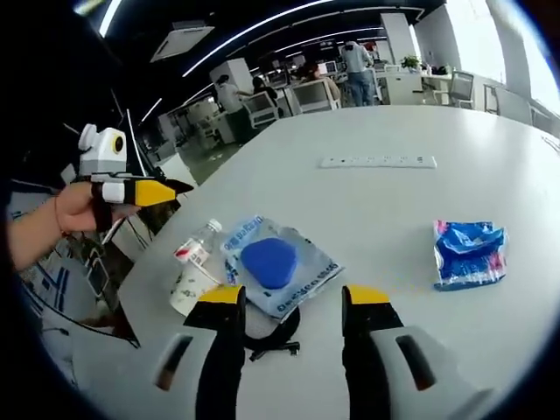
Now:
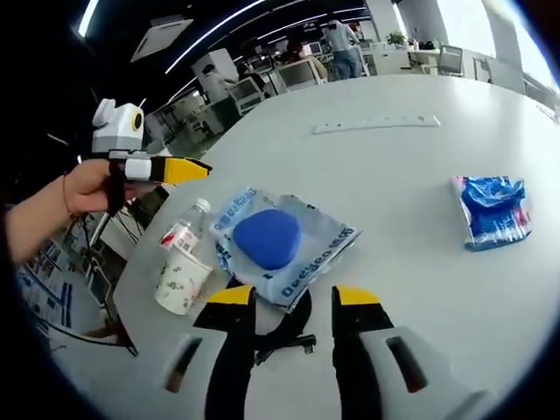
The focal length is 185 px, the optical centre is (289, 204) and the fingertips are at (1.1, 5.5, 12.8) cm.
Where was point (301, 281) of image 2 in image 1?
[292, 301]
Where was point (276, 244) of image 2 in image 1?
[275, 269]
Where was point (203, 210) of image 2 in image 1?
[215, 229]
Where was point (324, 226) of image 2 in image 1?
[316, 258]
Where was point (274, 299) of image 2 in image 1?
[270, 312]
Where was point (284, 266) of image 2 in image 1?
[281, 287]
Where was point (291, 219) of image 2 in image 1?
[291, 248]
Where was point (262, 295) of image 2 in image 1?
[261, 308]
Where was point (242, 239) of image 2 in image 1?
[248, 260]
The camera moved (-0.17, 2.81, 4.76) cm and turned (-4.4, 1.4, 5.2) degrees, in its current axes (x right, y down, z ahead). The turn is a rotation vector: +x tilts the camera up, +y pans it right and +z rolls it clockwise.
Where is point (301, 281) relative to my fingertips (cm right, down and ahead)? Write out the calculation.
Match in image 1: (292, 301)
Lens distortion: small
With the camera's turn undone = (292, 301) rotated by (4.4, -1.4, -5.2) degrees = (295, 283)
Shift in x = 295 − 301 = -6 px, too small to triangulate
Depth ≈ 14.1 cm
Right of the camera ≈ 0.9 cm
Down from the camera ≈ 6.3 cm
Offset = (right, down, depth) − fingertips = (0.9, 6.3, 14.1) − (1.1, 5.5, 12.8) = (-0.2, 0.8, 1.3) cm
Would the fingertips close on that exact spot? maybe
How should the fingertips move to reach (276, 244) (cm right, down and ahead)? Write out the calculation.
Match in image 1: (275, 269)
Lens distortion: too large to triangulate
Depth ≈ 20.1 cm
Right of the camera ≈ -1.5 cm
Down from the camera ≈ 4.5 cm
Offset = (right, down, depth) − fingertips = (-1.5, 4.5, 20.1) − (1.1, 5.5, 12.8) = (-2.6, -1.0, 7.3) cm
Would the fingertips close on that exact spot? no
